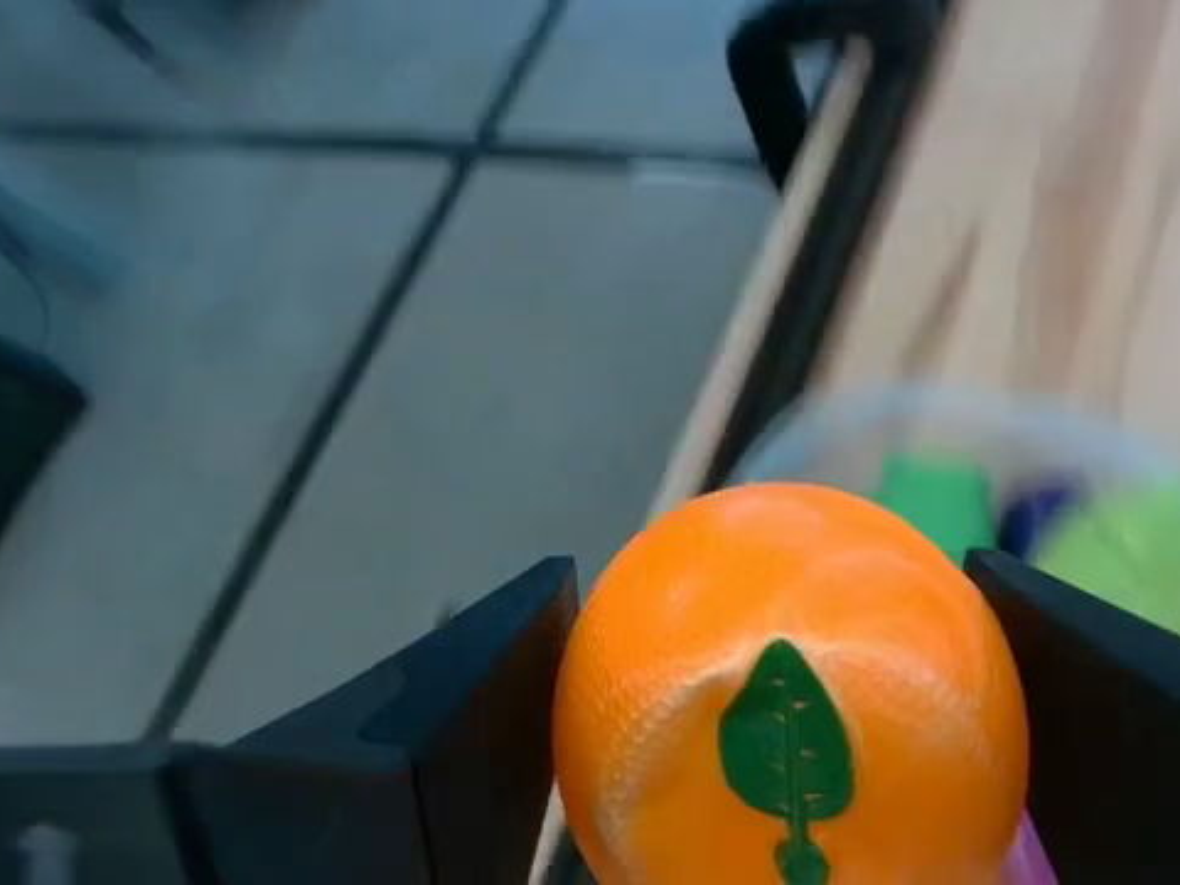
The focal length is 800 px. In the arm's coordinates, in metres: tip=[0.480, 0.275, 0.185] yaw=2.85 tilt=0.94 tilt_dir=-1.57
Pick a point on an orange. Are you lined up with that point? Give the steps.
Orange: at (790, 714)
Going straight down, the gripper lands at: (767, 590)
Gap right in the picture ≈ 0.010 m
Gap up in the picture ≈ -0.023 m
Picture right, in the arm's axes = (cos(yaw), sin(yaw)) = (cos(2.85), sin(2.85)) = (-0.958, 0.287)
Picture up, in the arm's axes = (-sin(yaw), cos(yaw)) = (-0.287, -0.958)
Move = gap right · picture right + gap up · picture up = 0.010 · (-0.958, 0.287) + (-0.023) · (-0.287, -0.958) = (-0.003, 0.025) m
Goal = tip + move = (0.480, 0.275) + (-0.003, 0.025) = (0.477, 0.300) m
Length of the move = √((-0.003)² + 0.025²) = 0.025 m
Lined up (within 0.02 m)? 0.025 ≥ 0.02, so no
